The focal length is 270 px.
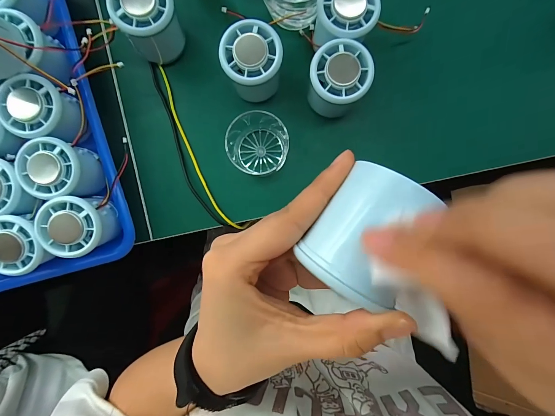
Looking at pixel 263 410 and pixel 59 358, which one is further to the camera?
pixel 59 358

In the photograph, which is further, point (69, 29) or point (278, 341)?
point (69, 29)

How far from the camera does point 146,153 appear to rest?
1.041ft

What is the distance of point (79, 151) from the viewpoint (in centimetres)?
26.7

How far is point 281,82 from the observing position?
30.7cm

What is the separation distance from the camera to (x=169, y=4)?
0.245 metres

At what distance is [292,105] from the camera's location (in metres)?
0.314

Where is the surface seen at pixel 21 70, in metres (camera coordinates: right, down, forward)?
(-0.228, -0.123, 0.243)

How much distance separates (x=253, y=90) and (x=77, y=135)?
7.22 inches

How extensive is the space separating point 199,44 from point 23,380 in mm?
543

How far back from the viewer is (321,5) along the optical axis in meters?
0.246

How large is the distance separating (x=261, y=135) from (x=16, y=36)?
0.748 ft

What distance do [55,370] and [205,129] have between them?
18.54 inches

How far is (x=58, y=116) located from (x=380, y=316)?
30.6 centimetres

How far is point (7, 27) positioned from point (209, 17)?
0.577 feet

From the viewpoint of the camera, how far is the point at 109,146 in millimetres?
278

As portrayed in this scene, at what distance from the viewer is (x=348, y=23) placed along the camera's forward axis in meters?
0.246

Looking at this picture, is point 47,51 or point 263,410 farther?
point 47,51

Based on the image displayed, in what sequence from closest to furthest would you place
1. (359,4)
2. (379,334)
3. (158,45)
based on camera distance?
(379,334), (359,4), (158,45)

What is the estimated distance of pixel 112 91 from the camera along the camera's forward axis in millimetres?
299

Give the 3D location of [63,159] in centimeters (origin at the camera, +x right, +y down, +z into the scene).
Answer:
(-19.6, -4.5, 25.1)

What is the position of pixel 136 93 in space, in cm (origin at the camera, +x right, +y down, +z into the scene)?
(-16.3, -13.3, 31.5)

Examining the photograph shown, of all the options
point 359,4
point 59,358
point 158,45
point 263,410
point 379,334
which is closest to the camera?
point 379,334
